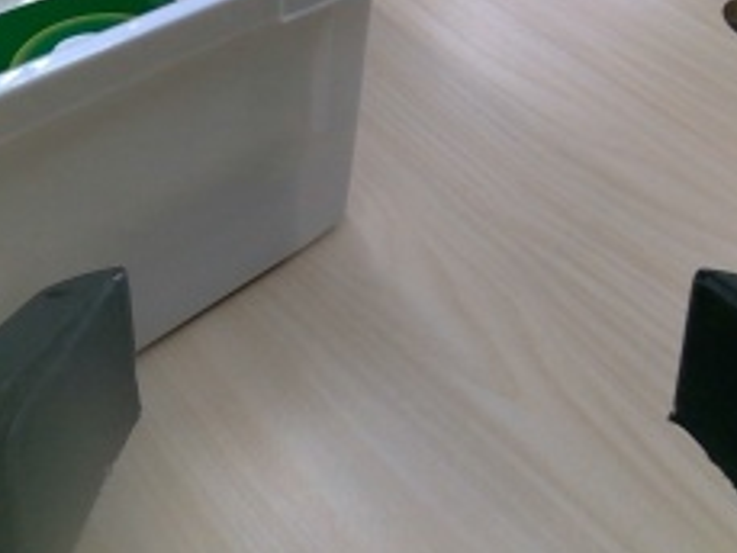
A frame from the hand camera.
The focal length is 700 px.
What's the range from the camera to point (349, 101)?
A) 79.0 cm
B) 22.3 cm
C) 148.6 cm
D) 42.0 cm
B)
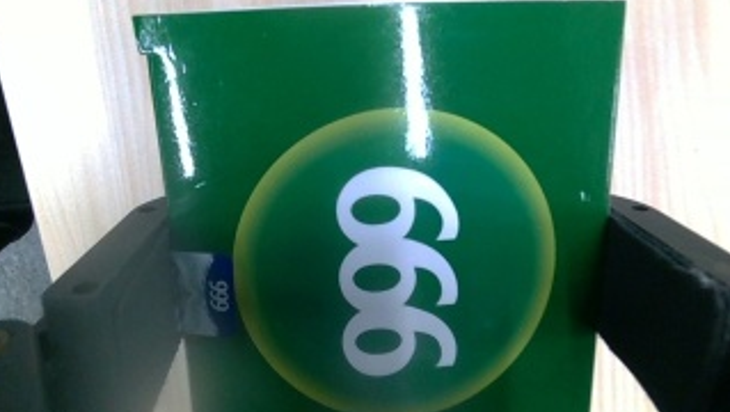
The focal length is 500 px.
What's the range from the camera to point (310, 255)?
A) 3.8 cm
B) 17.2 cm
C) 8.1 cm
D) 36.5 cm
C)
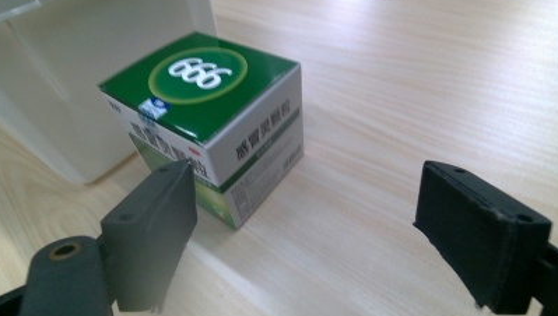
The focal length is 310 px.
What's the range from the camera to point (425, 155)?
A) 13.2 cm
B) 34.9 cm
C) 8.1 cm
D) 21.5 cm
D)
